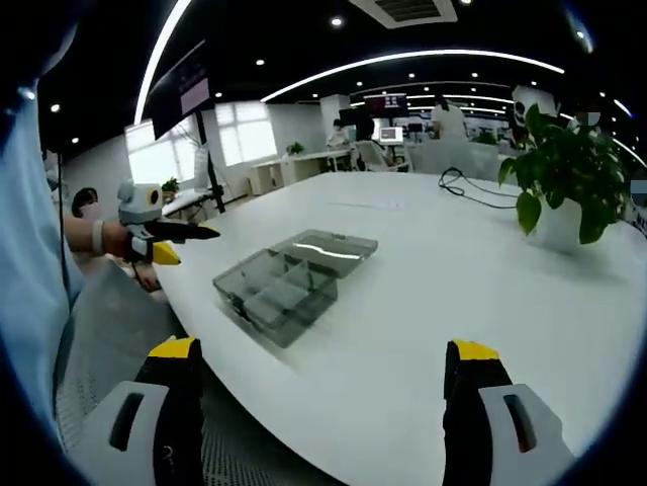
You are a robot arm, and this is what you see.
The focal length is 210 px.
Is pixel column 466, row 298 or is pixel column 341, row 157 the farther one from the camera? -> In this photo, of pixel column 466, row 298 and pixel column 341, row 157, the more distant one is pixel column 341, row 157.
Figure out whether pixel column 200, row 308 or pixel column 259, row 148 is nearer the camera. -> Of the two, pixel column 259, row 148 and pixel column 200, row 308, the one nearest the camera is pixel column 200, row 308.
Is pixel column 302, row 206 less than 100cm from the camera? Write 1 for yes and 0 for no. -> 1
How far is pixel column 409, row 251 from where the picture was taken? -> Pixel column 409, row 251 is at a depth of 37cm.
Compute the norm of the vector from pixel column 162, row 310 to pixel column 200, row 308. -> The estimated distance from pixel column 200, row 308 to pixel column 162, row 310 is 8cm.
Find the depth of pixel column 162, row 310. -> Pixel column 162, row 310 appears at a camera distance of 29cm.
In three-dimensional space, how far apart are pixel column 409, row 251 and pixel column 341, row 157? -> A straight line from pixel column 409, row 251 to pixel column 341, row 157 would be 417cm long.
